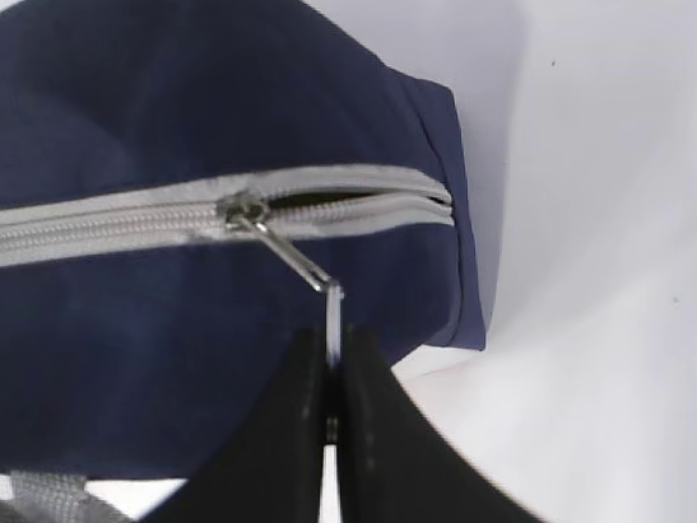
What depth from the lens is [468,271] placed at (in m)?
0.30

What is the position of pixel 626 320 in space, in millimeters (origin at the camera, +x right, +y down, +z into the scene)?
(125, 26, 288)

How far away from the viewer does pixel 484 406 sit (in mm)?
312

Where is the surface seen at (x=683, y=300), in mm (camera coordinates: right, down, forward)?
(146, 17, 279)

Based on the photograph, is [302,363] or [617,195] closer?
[302,363]

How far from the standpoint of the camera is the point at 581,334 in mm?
295

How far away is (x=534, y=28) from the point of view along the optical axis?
0.995 ft

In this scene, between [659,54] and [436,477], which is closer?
[436,477]

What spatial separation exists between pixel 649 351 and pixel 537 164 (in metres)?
0.10

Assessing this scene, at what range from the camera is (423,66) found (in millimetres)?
325

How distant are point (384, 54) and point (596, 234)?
144mm

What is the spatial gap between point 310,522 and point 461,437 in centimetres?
26.5

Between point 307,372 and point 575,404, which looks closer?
point 307,372

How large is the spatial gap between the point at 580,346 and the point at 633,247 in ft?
0.17

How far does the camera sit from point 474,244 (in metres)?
0.31

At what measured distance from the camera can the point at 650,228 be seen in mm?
284

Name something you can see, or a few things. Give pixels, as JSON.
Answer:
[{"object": "grey zipper", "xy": [93, 229]}]

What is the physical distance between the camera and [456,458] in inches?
3.06
